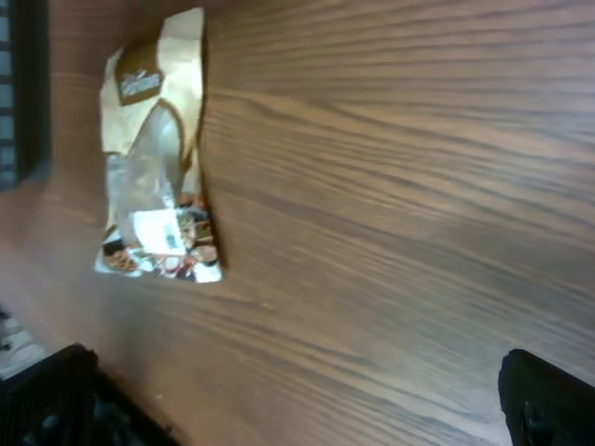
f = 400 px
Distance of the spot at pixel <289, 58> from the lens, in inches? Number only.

11.1

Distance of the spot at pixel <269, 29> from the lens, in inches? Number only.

11.4

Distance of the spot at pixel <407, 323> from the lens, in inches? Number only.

9.9

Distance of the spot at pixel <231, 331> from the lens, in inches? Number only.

14.1

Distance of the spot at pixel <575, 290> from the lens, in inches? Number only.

7.6

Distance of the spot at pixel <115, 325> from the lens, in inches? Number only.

19.2

